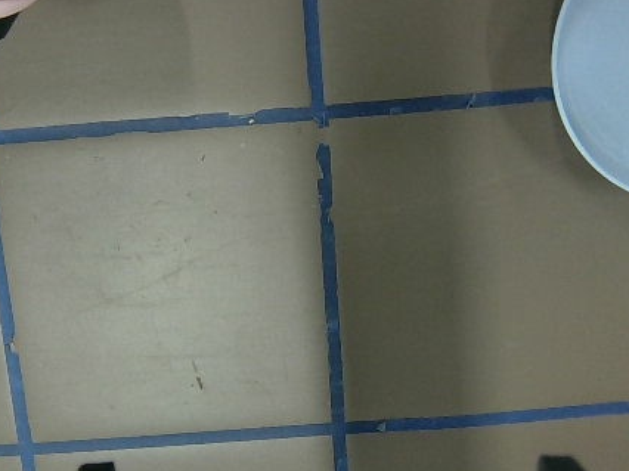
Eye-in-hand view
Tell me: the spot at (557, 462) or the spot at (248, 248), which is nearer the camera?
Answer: The spot at (557, 462)
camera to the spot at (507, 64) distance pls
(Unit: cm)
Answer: ~48.1 cm
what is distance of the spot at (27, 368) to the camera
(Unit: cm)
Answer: ~50.5 cm
